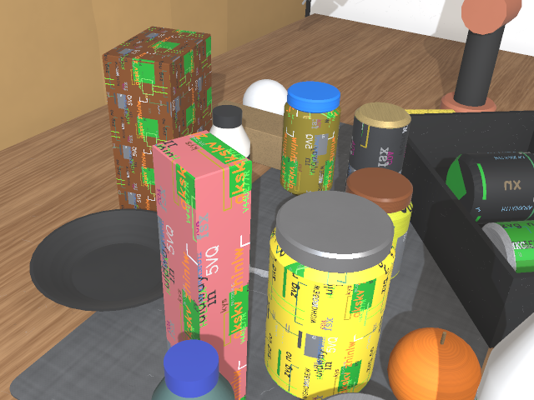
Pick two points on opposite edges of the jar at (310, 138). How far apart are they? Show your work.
True size ≈ 5.9 cm
Opposite edges: (283, 137), (337, 140)
Size in the image = sqrt((337 - 283)^2 + (140 - 137)^2) = 54 px
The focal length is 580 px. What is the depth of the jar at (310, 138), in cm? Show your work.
Distance = focal length * true size / size in the image = 580 * 5.9 / 54 = 63.4 cm
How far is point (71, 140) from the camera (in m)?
0.77
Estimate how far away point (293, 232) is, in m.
0.37
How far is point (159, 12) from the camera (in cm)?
96.0
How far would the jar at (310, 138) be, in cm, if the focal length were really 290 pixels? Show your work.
Distance = focal length * true size / size in the image = 290 * 5.9 / 54 = 31.7 cm
